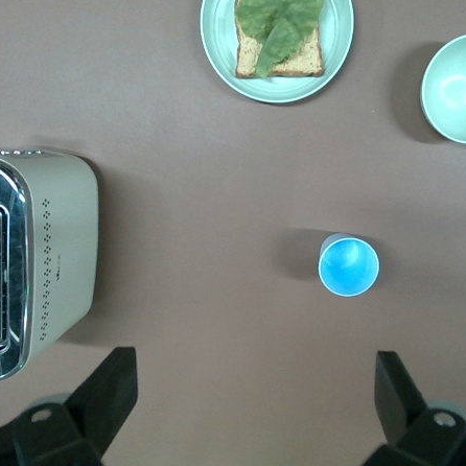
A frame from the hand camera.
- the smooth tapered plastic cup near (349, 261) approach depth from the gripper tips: 0.415 metres.
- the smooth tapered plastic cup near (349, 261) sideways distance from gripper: 0.106 metres to the right.
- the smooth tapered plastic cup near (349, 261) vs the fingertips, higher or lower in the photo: Higher.
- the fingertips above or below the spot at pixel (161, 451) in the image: Above.
